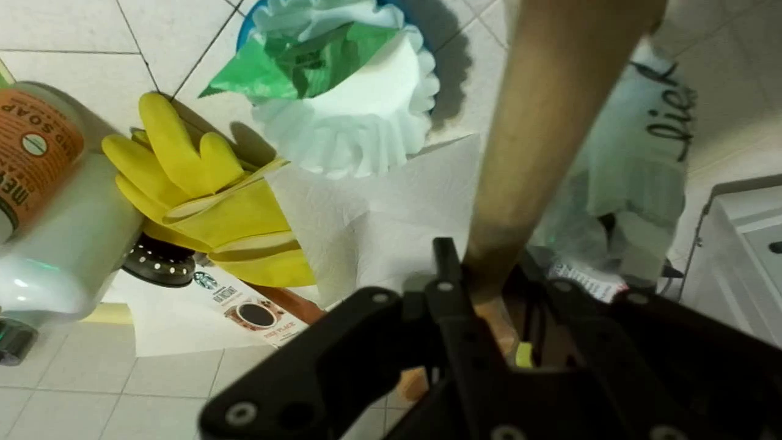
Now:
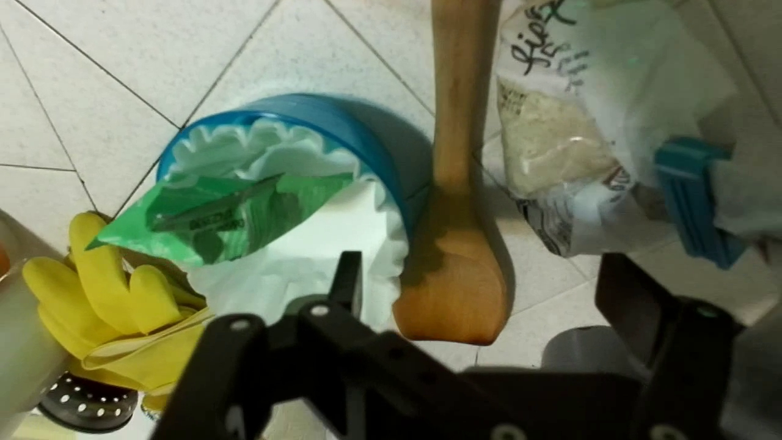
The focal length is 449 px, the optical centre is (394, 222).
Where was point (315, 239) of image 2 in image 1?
[352, 98]
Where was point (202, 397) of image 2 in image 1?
on the gripper
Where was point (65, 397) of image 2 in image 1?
[142, 258]
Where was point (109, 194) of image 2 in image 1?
[170, 74]
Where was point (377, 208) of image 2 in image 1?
[416, 52]
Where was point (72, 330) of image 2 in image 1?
[150, 194]
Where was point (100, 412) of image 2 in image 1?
[172, 270]
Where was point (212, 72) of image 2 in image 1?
out of view
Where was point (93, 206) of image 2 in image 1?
[155, 87]
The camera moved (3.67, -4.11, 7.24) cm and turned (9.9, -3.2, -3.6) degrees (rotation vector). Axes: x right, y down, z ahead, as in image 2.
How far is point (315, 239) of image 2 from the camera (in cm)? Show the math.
In image 1: (352, 98)
Lens distortion: small
Without the rotation = (352, 98) rotated by (-9.9, 3.2, 3.6) degrees = (383, 177)
Shift in x = 383 - 315 = 68 px
Pixels from centre = 383 - 394 = -11 px
Depth = (focal length * move right - pixels from centre * move ahead) / shift = (449 * 3.67 - (-11) * 7.24) / 68 = (1647.83 - (-79.64)) / 68 = 1727.47 / 68 = 25.4 cm
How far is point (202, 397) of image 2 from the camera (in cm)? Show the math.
In image 1: it moves with the camera, so can't triangulate
Estimated depth: about 8.6 cm
